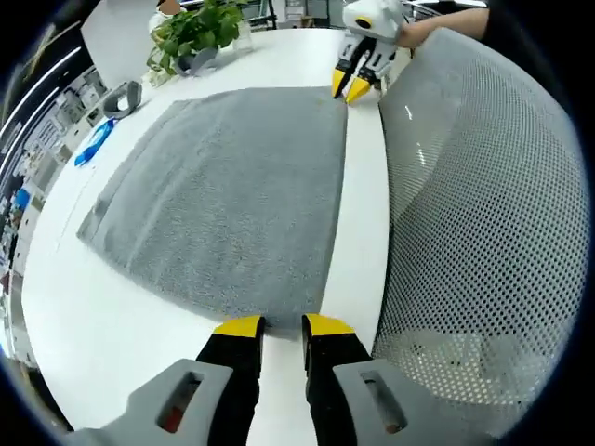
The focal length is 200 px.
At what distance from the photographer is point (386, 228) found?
15.9 centimetres

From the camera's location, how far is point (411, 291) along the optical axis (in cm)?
12.2

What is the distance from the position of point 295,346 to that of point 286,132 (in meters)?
0.225

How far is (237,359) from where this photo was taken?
0.063m

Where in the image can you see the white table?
(112, 307)

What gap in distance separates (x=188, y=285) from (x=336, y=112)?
279mm

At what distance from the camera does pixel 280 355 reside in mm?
119

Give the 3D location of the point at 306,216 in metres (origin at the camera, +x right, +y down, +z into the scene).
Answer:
(0.014, -0.008, 0.167)

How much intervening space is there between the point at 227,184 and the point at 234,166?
0.082 feet

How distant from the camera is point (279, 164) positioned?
19.7 centimetres

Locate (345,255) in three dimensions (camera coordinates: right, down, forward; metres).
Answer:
(0.044, 0.023, 0.151)

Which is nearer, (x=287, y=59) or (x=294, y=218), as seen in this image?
(x=294, y=218)

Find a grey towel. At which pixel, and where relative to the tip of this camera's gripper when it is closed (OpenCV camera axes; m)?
(233, 187), offset (-0.053, -0.089, 0.063)

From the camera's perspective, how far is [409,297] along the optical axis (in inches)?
4.74

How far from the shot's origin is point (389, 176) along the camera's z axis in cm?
19.3

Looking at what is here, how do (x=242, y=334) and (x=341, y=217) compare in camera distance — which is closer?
(x=242, y=334)

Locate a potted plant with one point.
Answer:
[195,28]

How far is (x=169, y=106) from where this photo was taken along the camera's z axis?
1.091 feet

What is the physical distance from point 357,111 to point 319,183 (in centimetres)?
16.5

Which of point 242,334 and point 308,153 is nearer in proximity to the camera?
point 242,334
